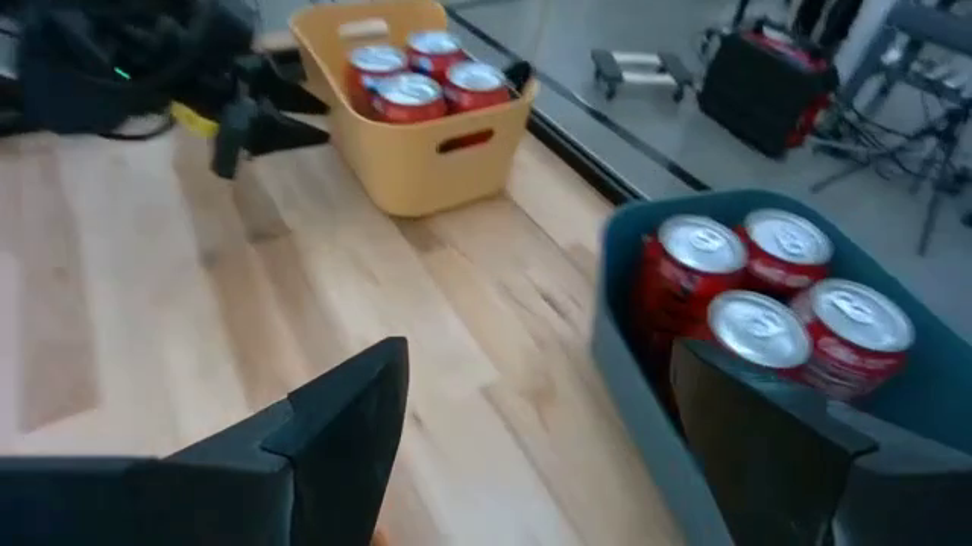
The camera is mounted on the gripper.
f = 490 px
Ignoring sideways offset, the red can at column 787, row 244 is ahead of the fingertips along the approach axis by 221 mm.
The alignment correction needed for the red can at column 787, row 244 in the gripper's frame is 188 mm to the right and 40 mm down.
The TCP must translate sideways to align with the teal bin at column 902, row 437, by 44 mm to the right.
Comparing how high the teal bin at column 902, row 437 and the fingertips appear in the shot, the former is lower.
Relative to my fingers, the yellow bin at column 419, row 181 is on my left.
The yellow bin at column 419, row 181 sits 465 mm from the camera.
